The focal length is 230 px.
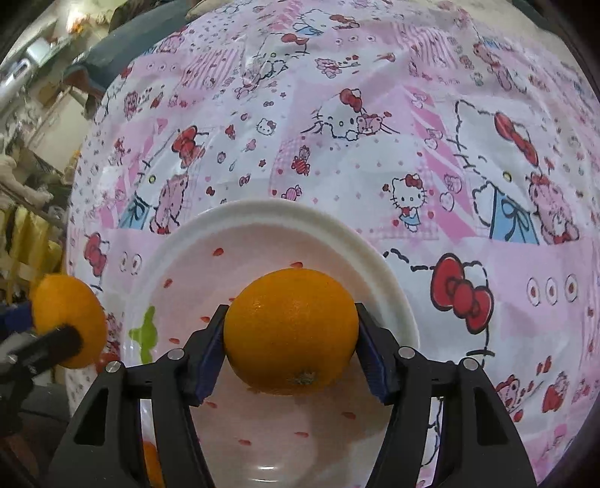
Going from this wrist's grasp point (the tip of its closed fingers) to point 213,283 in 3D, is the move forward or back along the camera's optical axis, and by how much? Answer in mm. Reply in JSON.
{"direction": "forward", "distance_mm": 30}

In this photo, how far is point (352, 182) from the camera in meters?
0.15

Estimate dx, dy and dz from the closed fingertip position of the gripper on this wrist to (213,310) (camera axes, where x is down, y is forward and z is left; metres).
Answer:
(0.007, 0.026, 0.056)

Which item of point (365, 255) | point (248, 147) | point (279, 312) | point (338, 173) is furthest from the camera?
point (248, 147)

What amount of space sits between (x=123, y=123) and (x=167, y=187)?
219 millimetres

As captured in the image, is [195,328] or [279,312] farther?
[195,328]

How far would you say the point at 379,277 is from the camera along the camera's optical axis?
4.41 inches

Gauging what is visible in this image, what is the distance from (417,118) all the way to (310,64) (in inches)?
5.42

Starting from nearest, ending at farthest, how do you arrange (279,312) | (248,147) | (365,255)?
1. (279,312)
2. (365,255)
3. (248,147)

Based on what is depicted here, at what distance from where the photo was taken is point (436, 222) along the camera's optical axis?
4.70 inches

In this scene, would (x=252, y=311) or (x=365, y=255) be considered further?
(x=365, y=255)

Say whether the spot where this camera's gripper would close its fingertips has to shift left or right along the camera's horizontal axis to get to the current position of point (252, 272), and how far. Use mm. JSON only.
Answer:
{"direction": "left", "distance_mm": 27}

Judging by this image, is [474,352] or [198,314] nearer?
[474,352]

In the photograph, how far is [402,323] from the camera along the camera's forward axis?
0.10 metres

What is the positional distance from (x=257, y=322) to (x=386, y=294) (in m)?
0.07

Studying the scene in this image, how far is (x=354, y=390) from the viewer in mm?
107

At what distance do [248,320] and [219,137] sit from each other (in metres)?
0.17

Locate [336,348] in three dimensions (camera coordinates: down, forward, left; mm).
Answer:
(37, 82, -18)

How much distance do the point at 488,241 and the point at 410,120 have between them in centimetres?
11.4

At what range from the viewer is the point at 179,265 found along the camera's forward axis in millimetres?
160

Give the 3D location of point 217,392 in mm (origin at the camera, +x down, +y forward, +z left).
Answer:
(99, 134, 51)

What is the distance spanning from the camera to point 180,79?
0.26 metres

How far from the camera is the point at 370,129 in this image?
15.7 centimetres

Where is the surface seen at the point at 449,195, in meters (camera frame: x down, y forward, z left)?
(-0.035, 0.121, -0.102)

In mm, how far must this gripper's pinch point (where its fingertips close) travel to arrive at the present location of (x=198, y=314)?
75

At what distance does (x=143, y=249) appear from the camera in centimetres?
17.7

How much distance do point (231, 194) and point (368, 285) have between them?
4.66 inches
